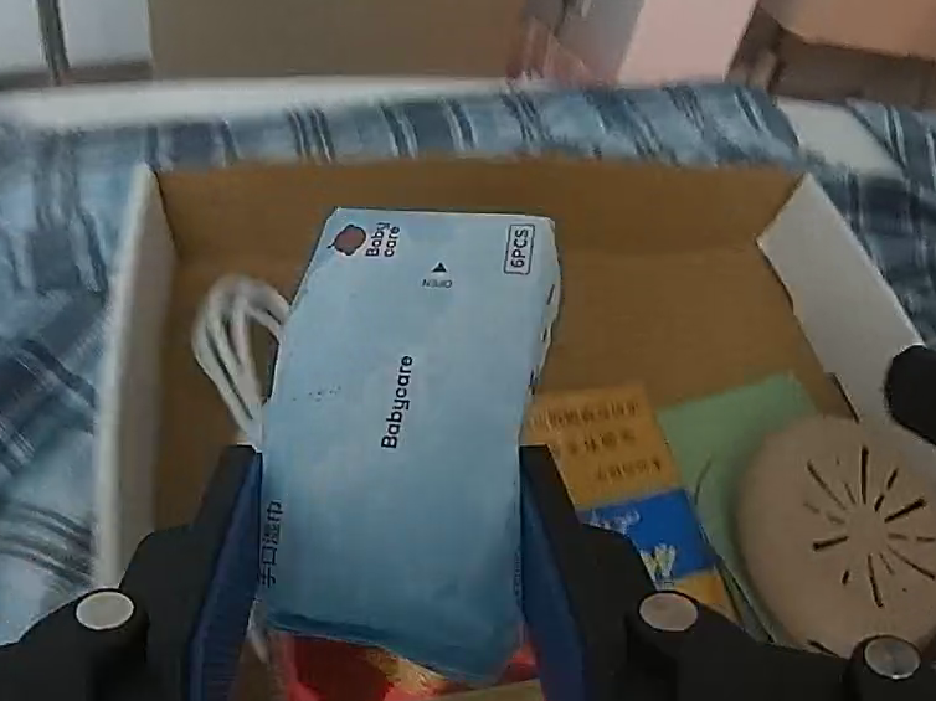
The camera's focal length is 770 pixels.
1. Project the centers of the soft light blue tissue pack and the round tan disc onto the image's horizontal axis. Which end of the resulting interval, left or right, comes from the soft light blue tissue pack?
left
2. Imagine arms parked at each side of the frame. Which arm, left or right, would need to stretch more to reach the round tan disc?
left
